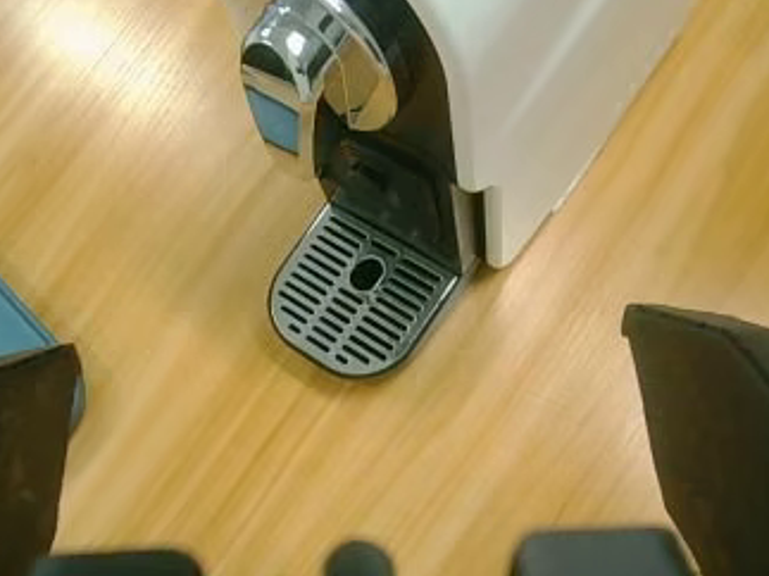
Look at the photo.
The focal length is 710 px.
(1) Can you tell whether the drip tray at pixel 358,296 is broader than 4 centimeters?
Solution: yep
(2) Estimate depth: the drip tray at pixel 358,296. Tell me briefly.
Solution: In camera coordinates, the drip tray at pixel 358,296 has a depth of 35.6 centimeters.
